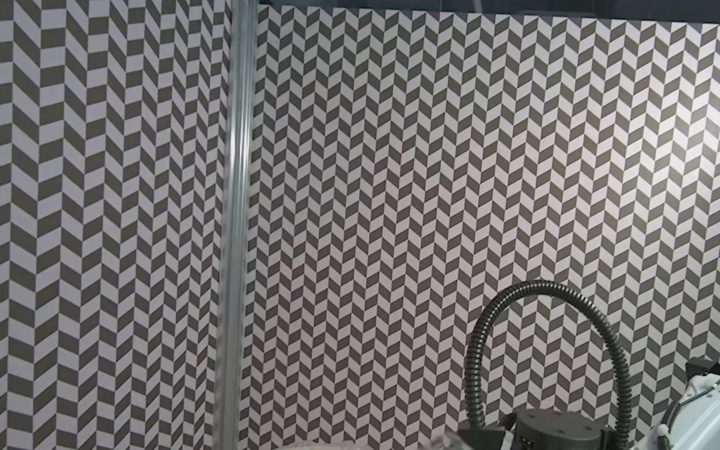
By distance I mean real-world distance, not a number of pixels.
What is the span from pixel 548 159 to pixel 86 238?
26.06 inches

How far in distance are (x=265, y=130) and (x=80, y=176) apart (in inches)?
11.97

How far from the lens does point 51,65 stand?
0.566m

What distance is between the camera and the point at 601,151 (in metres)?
0.626

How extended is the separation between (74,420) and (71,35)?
1.406 feet

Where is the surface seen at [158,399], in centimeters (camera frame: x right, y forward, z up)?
(-30.0, 67.9, -25.9)

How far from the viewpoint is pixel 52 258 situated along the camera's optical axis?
21.92 inches

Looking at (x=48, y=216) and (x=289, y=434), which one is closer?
(x=48, y=216)

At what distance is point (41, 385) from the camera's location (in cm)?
54.0

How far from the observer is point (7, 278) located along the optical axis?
519 mm

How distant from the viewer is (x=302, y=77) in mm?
804

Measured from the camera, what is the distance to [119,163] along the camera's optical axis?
0.632 m

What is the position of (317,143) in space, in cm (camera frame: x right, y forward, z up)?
(-6.3, 78.5, 13.0)

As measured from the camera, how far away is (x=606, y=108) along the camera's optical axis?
632 mm

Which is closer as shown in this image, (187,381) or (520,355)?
(520,355)

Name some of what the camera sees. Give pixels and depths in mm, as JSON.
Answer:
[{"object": "wall", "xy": [719, 118], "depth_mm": 574}]

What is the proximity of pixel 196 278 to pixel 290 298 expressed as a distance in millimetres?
151

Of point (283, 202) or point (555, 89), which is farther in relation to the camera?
point (283, 202)
